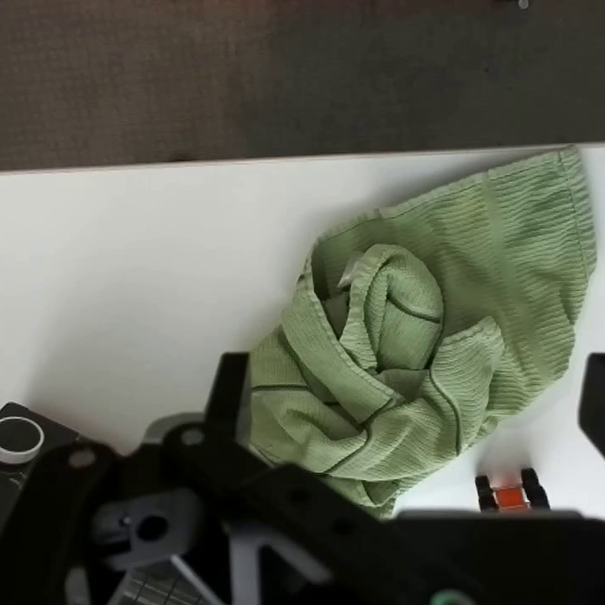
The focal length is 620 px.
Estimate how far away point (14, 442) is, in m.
0.504
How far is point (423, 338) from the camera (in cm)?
48.2
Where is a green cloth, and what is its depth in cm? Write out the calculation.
Position in the image: (412, 351)
Opposite edges: (351, 220), (506, 416)
Size in the image = √((506 - 351)² + (416 - 220)²) = 250 px
Actual size ≈ 20.1 cm
Distance from the camera = focal length · actual size / size in the image = 620 · 20.1 / 250 = 49.8 cm
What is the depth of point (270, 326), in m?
0.528
